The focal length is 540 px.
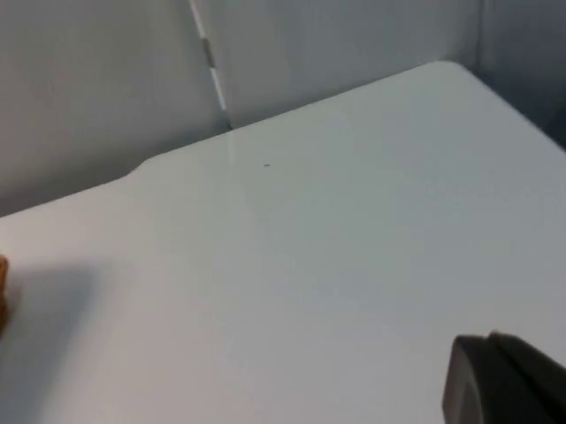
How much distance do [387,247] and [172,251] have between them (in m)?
0.256

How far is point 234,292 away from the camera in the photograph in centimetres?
58.5

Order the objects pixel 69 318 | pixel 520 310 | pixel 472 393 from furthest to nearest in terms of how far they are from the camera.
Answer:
1. pixel 69 318
2. pixel 520 310
3. pixel 472 393

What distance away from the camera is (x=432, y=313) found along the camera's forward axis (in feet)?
1.708

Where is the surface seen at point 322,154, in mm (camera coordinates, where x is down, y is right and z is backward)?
(-101, 55, -738)

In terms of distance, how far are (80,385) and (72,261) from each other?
0.189 metres

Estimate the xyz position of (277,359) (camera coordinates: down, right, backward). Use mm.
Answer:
(126, -5, -514)

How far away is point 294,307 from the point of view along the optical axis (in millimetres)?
555

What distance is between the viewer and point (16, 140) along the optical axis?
773mm

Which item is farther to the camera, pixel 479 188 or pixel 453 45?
pixel 453 45

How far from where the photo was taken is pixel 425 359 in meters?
0.487

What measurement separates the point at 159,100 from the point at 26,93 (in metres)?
0.175

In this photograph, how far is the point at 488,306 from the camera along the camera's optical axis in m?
0.515

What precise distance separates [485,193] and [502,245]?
8.2 centimetres

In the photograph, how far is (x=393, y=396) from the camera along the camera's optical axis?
1.534ft

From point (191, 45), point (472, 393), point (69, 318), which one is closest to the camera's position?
point (472, 393)

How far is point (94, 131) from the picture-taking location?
0.796 metres

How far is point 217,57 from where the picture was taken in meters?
0.775

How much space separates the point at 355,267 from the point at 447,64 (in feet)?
1.434

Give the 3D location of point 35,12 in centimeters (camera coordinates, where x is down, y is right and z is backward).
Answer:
(-26.8, -30.7, -67.8)

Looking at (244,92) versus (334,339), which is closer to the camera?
(334,339)

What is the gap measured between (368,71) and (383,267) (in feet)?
1.320
